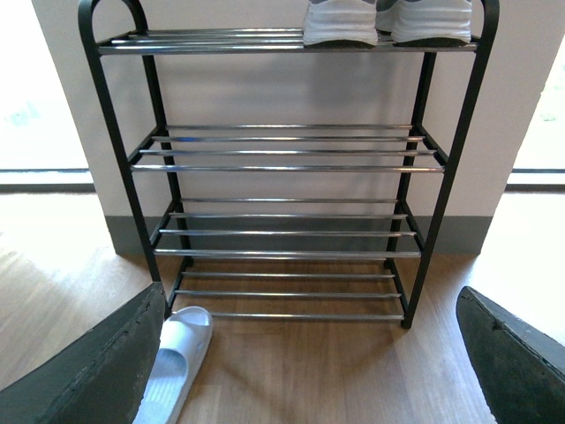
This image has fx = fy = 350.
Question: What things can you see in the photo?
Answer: A dark metal rack with pale shoes on its top shelf, a light slipper on a brown floor, and two dark gripper fingers.

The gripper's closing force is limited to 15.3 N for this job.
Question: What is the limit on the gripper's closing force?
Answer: 15.3 N

Question: Would the gripper still be short of the grey sneakers seen at (388, 23) after advancing 10 inches in the direction it points? Yes or no?
Answer: Yes.

Question: The grey sneakers seen at (388, 23) sideways from the fingers: how far, in inches?
Answer: 4.8 inches right.

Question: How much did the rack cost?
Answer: I can't tell its price from the photo.

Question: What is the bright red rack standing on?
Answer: The rack is black, not red; it's standing on a brown floor.

